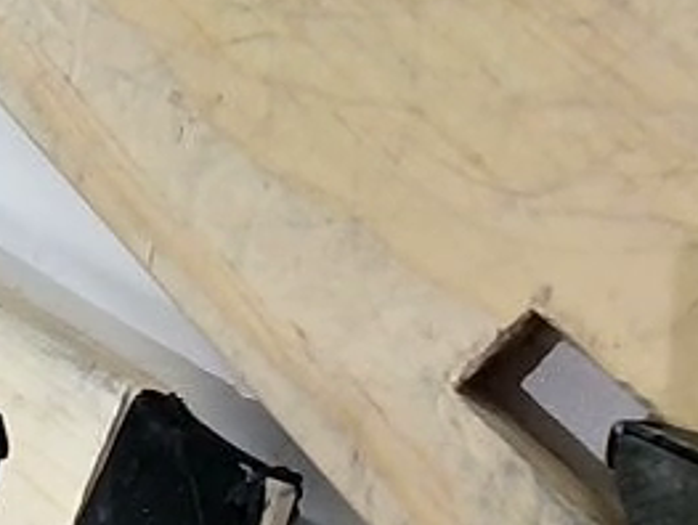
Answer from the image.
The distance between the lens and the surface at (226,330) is 0.11 meters.
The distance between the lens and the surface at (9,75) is 0.14 meters.
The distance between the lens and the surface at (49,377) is 0.12 meters.
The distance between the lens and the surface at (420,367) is 0.10 meters.
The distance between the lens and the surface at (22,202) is 0.17 meters.
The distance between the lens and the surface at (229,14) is 0.13 meters.
